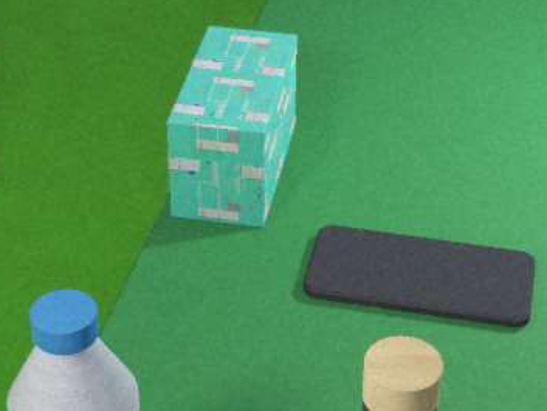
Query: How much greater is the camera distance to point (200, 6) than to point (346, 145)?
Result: Roughly 1706mm.
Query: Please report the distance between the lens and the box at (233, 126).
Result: Roughly 919mm.
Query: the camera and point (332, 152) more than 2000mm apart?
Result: No.
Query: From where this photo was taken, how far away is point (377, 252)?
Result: Roughly 932mm.
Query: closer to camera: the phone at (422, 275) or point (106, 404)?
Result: Point (106, 404).
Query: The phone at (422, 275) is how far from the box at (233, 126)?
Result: Roughly 158mm.
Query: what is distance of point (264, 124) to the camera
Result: Roughly 921mm.
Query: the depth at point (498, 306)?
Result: Roughly 890mm.
